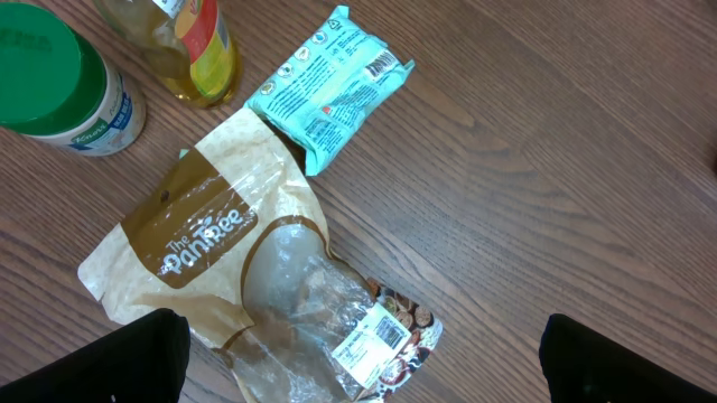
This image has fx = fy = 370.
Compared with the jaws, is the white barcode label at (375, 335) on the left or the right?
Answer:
right
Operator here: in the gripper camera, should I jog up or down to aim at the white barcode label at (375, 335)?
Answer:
down
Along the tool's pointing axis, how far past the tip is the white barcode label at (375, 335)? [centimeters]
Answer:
11.7 centimeters
